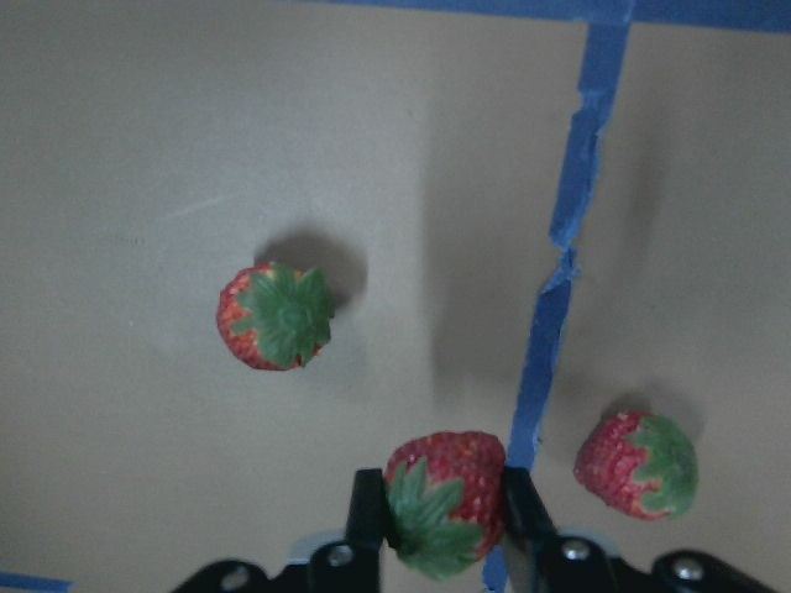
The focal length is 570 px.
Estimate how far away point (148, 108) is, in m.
0.154
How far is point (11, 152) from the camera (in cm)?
16.2
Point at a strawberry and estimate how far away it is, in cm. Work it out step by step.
Position in the image: (276, 309)
Endpoints: (216, 316), (330, 316)
Size in pixels = 330 − 216 = 114 px
Physical size ≈ 3.0 cm
Depth = focal length × physical size ÷ size in pixels = 570 × 3.0 ÷ 114 = 15.0 cm
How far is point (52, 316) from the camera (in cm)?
18.5
